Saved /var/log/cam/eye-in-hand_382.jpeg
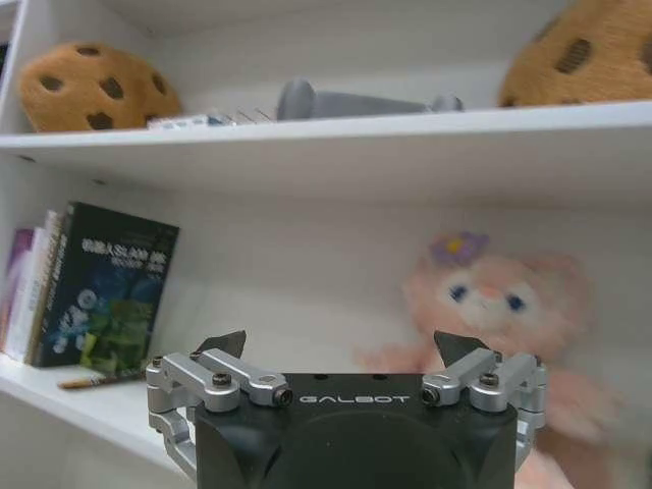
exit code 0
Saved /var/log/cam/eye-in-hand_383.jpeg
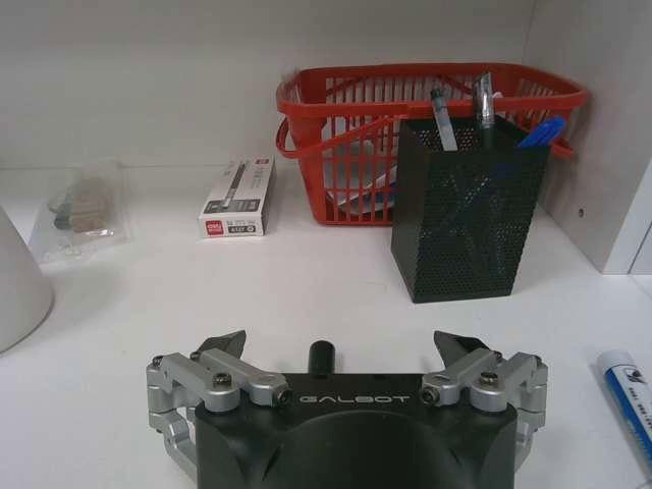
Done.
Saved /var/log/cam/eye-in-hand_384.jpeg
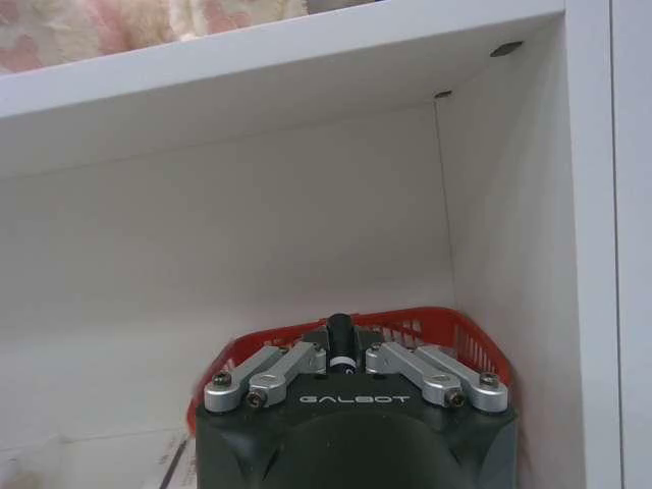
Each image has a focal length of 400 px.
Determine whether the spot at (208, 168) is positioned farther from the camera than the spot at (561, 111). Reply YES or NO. YES
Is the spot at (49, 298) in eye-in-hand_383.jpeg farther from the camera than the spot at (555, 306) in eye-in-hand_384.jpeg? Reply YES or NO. YES
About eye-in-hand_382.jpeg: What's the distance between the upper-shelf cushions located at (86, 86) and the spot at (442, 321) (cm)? 65.4 cm
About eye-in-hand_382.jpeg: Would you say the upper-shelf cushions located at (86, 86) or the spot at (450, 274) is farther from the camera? the upper-shelf cushions located at (86, 86)
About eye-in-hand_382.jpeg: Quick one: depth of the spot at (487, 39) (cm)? 55.4 cm
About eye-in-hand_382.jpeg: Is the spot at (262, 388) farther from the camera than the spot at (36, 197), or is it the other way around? the spot at (36, 197)
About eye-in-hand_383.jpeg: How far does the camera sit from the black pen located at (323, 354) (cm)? 22.7 cm
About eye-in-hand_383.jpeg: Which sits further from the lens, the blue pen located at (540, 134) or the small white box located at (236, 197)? the small white box
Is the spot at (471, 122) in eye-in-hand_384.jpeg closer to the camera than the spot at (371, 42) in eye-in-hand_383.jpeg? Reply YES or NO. YES
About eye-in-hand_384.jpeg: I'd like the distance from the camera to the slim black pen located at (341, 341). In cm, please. 19.8 cm
